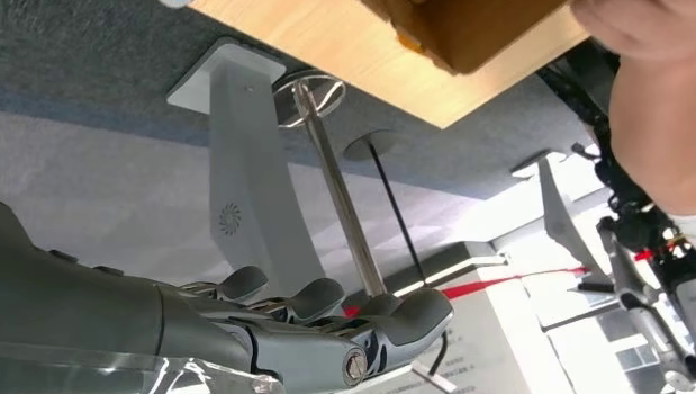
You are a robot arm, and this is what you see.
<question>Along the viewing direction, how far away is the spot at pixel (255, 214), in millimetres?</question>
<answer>1294 mm.</answer>
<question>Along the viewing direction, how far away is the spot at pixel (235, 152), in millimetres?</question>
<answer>1355 mm.</answer>
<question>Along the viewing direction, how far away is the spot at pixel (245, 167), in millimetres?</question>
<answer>1339 mm.</answer>
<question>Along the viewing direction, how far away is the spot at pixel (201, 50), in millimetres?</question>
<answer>1393 mm.</answer>
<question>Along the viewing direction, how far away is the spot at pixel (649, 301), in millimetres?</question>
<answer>1778 mm.</answer>
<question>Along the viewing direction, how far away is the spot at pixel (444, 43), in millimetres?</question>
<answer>315 mm.</answer>
